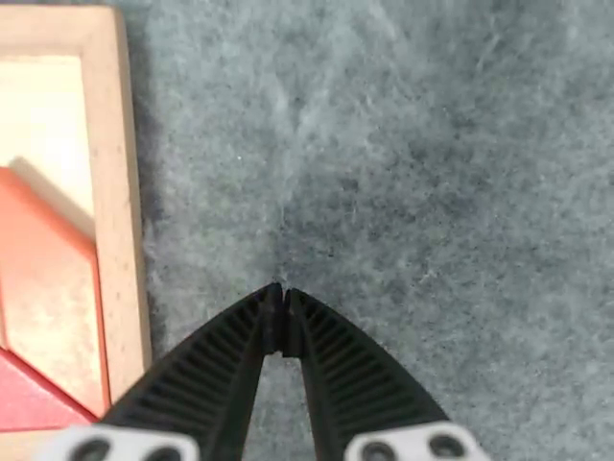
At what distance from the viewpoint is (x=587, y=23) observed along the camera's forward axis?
12.9cm

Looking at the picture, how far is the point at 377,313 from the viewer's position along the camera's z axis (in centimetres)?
13.5

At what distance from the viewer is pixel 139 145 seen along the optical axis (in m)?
0.124

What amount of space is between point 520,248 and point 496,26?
66 millimetres

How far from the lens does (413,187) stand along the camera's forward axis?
13.1 centimetres

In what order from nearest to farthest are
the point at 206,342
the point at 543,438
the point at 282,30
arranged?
the point at 206,342
the point at 282,30
the point at 543,438

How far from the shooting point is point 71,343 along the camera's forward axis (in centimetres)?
12.7

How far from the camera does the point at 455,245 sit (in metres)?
0.134

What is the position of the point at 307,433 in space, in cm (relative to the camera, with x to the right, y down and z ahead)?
(0.1, 6.5, 13.6)

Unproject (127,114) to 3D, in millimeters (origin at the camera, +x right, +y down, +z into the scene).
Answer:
(-48, -30, 119)

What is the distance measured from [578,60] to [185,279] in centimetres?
13.4

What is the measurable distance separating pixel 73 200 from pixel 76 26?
46 millimetres

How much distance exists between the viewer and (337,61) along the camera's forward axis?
0.408 ft

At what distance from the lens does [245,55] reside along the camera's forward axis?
0.123 metres

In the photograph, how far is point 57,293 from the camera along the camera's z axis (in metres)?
0.125

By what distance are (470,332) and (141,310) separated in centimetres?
10.1

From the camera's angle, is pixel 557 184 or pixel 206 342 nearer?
pixel 206 342

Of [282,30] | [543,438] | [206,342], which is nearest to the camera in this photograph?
[206,342]

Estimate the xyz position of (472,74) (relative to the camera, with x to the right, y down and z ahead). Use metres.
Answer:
(0.050, -0.044, 0.128)

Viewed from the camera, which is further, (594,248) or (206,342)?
(594,248)

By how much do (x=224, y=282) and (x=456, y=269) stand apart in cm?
7.1

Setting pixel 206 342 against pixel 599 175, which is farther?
pixel 599 175
